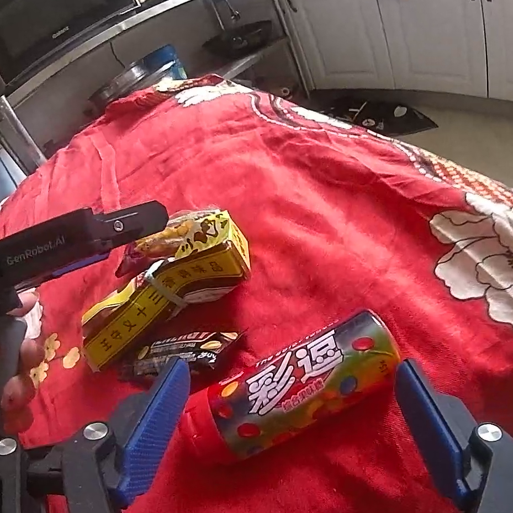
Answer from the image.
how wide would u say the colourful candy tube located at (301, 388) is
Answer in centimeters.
About 3.0 cm across.
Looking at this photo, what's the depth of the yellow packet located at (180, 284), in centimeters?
That's 17.7 cm.
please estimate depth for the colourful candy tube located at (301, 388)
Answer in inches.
It's about 4.7 in away.
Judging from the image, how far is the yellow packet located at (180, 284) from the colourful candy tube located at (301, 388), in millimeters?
Best guess: 94 mm.
